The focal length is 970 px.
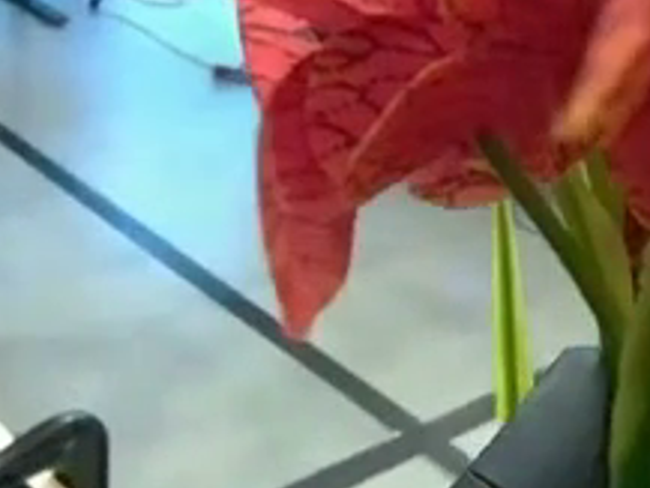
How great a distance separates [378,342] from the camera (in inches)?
92.49

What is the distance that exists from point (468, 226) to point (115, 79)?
1.468m

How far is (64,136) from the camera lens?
10.450 ft

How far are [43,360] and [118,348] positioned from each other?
0.146m

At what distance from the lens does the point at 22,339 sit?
2.209m

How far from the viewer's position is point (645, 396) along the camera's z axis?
0.078 metres

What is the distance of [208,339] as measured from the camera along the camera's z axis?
2281 mm

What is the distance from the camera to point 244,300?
7.993 feet

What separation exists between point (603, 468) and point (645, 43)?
0.033m

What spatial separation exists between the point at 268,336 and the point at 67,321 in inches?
16.59

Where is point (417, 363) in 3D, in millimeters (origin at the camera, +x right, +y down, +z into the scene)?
(222, 277, 2281)

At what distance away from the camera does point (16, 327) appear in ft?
7.387

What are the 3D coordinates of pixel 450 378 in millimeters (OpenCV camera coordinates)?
(292, 307, 2229)

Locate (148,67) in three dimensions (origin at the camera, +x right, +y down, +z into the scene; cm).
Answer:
(-62.4, -66.0, 386.3)

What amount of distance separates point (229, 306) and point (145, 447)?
539mm

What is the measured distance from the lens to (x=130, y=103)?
3522mm

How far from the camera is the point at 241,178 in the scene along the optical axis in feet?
10.068
